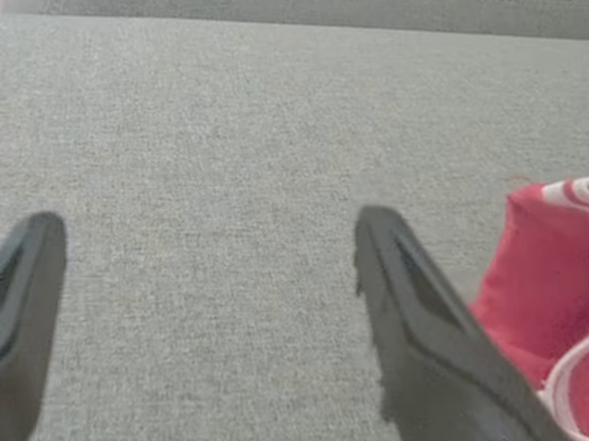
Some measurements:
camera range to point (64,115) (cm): 31.1
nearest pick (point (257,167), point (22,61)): point (257,167)
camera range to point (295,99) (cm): 35.0
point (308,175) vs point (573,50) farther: point (573,50)
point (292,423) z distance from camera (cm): 21.3
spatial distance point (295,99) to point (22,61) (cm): 13.6
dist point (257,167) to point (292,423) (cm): 11.7
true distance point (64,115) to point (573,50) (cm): 31.6
